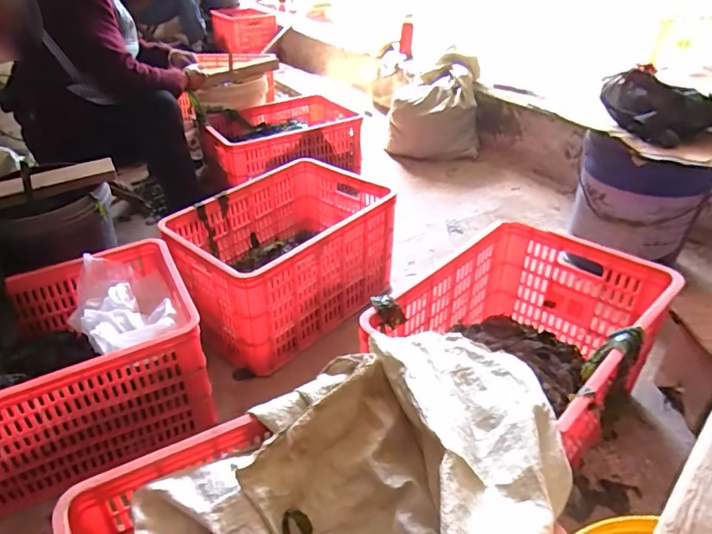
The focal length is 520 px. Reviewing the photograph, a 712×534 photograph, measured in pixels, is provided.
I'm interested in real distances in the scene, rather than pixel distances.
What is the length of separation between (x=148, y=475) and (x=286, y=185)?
3.346ft

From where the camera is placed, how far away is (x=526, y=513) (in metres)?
0.600

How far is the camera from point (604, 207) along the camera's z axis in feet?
5.003

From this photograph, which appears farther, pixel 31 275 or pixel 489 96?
pixel 489 96

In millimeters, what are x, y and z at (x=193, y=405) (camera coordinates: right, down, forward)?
(-332, 281, 1021)

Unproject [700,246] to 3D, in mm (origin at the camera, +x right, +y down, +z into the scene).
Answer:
(1064, -67, 1802)

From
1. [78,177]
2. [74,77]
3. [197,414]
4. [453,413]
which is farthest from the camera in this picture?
[74,77]

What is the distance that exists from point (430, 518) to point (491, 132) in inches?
80.31

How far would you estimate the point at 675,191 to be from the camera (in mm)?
1427

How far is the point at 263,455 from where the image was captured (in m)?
0.669

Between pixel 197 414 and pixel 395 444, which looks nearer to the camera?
pixel 395 444

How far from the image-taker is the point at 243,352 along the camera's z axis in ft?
3.962

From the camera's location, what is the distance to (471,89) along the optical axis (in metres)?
2.435

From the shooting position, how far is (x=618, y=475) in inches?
41.96

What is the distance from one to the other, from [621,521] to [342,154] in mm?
1638

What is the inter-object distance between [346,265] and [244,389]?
1.349 feet

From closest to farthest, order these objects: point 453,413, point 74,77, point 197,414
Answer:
1. point 453,413
2. point 197,414
3. point 74,77

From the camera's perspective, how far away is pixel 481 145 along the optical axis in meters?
2.471

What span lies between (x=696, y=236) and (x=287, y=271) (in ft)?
4.558

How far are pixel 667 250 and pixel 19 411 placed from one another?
5.323 ft

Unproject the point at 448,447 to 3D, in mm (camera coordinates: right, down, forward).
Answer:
(102, 206, 619)

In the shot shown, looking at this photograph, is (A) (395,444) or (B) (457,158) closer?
(A) (395,444)

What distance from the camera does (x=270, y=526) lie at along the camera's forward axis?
24.78 inches
